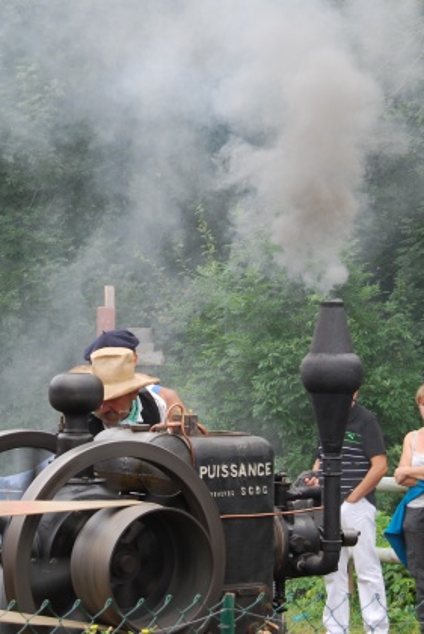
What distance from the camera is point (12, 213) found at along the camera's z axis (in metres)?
16.8

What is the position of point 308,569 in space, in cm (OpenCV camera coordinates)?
(35, 92, 473)

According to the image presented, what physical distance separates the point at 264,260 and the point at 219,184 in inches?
140

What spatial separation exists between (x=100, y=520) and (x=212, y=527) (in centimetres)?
39

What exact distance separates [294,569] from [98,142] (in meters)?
12.3

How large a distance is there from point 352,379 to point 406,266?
9.37 m

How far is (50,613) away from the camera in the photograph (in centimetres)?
425

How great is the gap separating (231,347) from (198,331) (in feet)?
5.01

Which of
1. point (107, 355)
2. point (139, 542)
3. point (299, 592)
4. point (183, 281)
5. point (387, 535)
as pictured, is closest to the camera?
point (139, 542)

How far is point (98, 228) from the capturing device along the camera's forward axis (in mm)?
16552

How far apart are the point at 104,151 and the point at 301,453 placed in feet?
22.9

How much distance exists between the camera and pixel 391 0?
11.3 meters

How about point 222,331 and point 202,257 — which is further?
point 202,257

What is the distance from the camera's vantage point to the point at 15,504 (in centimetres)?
335

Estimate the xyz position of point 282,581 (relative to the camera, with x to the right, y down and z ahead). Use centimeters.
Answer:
(27, 100, 486)

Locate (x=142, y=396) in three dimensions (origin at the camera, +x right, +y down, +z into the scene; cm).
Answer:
(-30, 34, 552)

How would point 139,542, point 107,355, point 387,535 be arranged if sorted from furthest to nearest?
point 387,535
point 107,355
point 139,542

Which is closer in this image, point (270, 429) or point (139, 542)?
point (139, 542)

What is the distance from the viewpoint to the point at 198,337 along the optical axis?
12702mm

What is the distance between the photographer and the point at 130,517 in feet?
13.2

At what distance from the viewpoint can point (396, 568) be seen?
790cm

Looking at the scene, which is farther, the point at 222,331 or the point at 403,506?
the point at 222,331

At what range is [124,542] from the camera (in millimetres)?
4209
